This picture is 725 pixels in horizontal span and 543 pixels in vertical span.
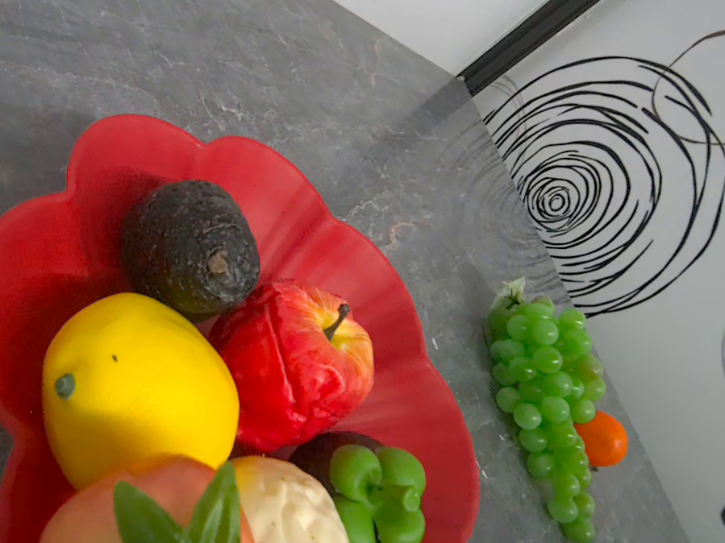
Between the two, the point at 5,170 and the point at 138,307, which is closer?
the point at 138,307

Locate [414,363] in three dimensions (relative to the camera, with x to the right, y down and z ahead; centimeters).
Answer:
(2.4, 4.7, 31.7)

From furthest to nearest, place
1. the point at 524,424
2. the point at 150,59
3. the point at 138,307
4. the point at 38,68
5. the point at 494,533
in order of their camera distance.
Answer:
the point at 524,424 > the point at 494,533 > the point at 150,59 > the point at 38,68 > the point at 138,307

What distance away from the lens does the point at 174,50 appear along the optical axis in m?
0.354

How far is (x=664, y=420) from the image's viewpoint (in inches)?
28.79

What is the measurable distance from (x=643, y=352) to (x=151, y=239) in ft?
2.266

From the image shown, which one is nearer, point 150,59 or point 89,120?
point 89,120

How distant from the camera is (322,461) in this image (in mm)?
230

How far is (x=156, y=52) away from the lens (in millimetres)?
337

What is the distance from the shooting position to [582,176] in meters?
0.813

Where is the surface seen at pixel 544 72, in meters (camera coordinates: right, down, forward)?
(0.235, -0.260, 0.856)

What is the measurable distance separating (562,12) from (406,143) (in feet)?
1.233

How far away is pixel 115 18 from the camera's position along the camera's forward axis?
31.9cm

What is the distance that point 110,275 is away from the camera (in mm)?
213

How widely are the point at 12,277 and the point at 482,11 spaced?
762 millimetres

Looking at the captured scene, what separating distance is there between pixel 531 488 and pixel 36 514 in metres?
0.394

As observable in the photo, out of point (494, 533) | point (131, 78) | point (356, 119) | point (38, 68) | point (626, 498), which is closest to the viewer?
point (38, 68)

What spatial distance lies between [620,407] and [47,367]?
0.659m

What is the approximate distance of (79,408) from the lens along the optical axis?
5.39 inches

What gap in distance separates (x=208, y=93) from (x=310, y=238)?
0.135m

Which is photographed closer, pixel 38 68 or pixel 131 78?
pixel 38 68

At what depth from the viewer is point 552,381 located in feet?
1.512

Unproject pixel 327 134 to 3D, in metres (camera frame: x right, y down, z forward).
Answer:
(-0.033, -0.109, 0.469)
